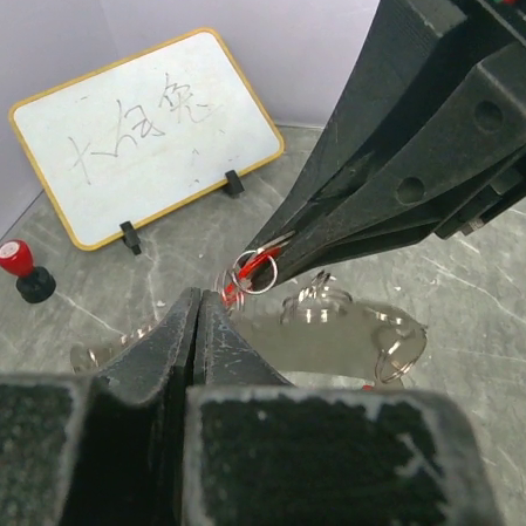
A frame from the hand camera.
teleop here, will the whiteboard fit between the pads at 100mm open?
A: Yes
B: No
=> B
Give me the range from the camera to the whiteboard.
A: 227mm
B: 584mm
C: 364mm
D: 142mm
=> B
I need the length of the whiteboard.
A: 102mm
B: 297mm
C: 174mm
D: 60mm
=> B
